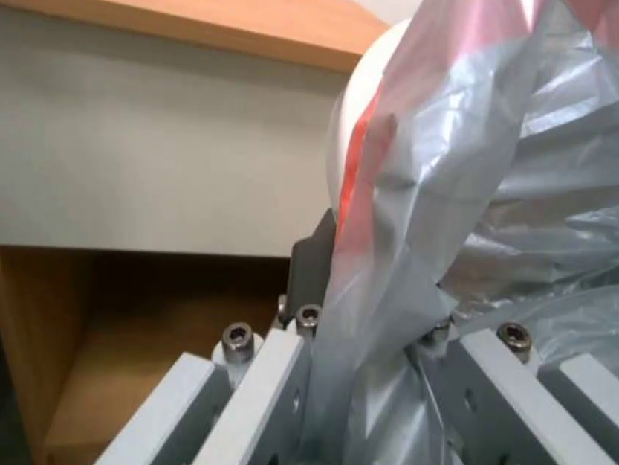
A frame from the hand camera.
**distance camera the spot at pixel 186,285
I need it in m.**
0.612

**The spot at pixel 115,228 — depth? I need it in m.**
0.302

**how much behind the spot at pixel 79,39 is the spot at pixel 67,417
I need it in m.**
0.191

